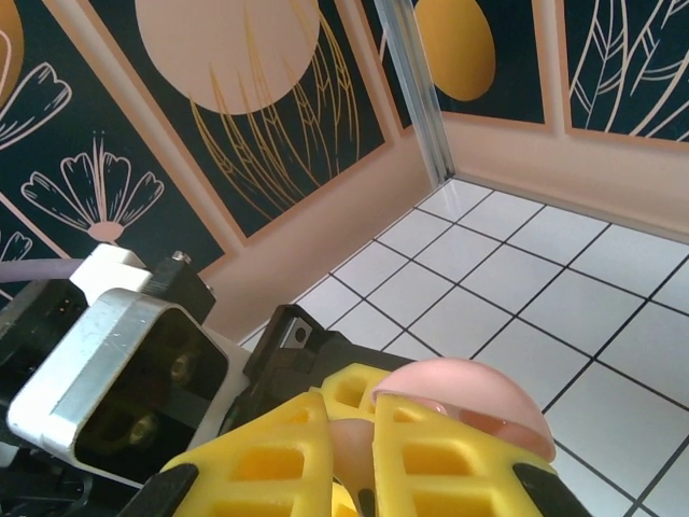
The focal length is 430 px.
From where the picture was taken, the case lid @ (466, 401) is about 10 cm away.
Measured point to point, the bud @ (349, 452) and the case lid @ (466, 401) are 3 cm apart.
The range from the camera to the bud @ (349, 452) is 10 cm.
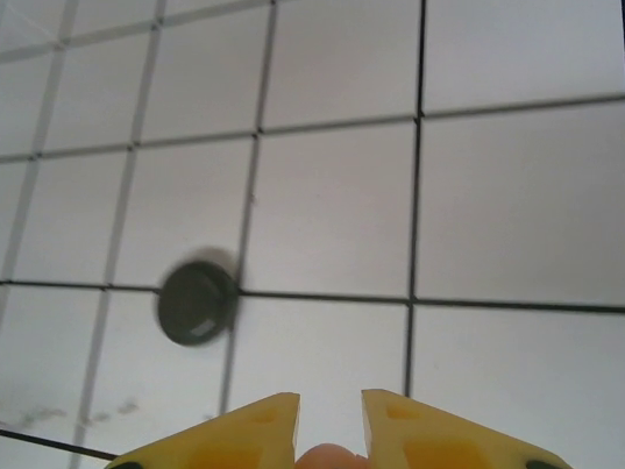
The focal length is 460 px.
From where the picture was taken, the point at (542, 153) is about 22 cm away.
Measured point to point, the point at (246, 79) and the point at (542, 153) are 19 cm apart.
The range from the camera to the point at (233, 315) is 26 cm.
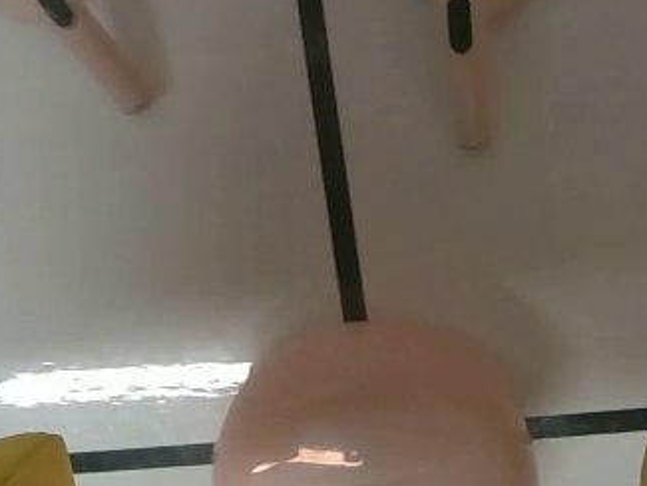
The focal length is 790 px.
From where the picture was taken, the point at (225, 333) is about 13 cm away.
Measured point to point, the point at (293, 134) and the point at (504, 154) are 3 cm apart.
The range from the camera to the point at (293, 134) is 12 cm.
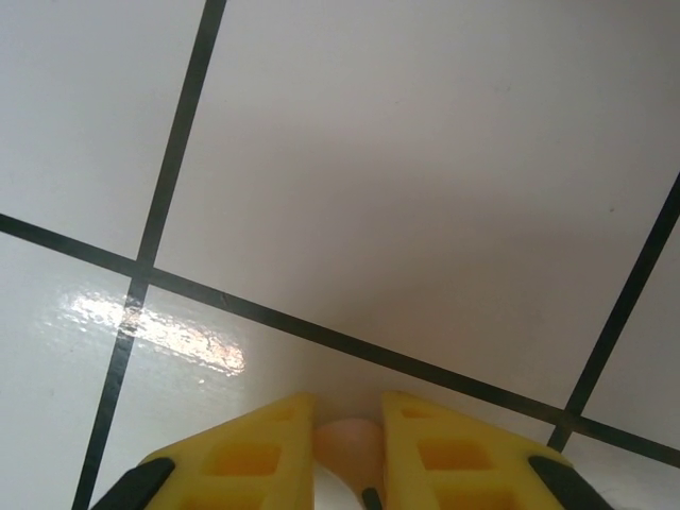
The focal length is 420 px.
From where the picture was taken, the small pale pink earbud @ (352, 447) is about 9 cm away.
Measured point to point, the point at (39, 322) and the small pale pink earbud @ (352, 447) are 8 cm apart.
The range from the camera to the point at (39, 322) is 9 cm.
